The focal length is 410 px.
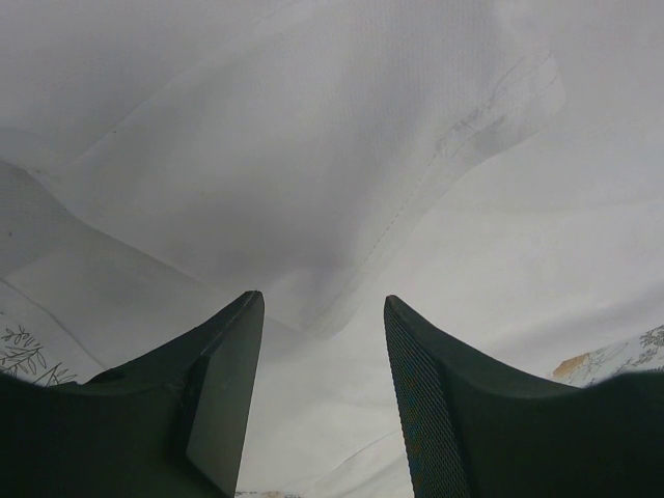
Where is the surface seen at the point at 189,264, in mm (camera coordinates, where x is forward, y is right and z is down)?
(168, -56, 5)

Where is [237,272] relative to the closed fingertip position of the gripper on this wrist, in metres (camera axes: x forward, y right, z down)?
(0.026, -0.036, -0.010)

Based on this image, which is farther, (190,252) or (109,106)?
(190,252)

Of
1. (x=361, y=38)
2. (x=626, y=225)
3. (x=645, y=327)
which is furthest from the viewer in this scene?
(x=645, y=327)

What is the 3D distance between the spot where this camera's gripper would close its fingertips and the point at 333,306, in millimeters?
52

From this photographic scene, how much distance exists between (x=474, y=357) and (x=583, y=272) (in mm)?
195

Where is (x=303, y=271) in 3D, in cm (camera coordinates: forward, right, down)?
(18.5, -0.9, 0.8)

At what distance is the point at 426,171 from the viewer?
0.175 m

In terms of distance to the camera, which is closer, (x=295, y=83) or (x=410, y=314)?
(x=410, y=314)

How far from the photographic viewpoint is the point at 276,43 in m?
0.134

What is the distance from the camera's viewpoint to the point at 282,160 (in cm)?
15.5

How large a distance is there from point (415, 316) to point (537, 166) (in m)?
0.120

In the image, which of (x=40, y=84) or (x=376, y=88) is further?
(x=376, y=88)

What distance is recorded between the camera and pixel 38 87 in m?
0.123

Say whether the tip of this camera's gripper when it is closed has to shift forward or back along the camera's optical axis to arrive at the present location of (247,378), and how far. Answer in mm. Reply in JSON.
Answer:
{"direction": "back", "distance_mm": 25}

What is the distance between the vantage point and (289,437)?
24.8cm

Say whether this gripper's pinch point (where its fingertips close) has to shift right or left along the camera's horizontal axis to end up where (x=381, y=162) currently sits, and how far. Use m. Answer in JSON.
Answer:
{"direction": "right", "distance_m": 0.025}

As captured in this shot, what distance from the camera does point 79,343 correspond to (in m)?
0.174

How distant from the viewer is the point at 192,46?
12.8 cm

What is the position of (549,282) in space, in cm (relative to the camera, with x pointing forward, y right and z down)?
(23.5, 13.1, 1.7)

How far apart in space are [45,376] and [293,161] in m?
0.145

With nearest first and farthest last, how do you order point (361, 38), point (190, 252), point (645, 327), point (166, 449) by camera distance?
point (166, 449) → point (361, 38) → point (190, 252) → point (645, 327)

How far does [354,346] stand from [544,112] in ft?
0.470

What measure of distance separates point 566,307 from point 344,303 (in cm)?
15.1

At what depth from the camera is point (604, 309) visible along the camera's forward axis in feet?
0.869

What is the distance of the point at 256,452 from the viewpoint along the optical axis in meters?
0.247

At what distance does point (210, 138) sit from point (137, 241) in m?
0.050
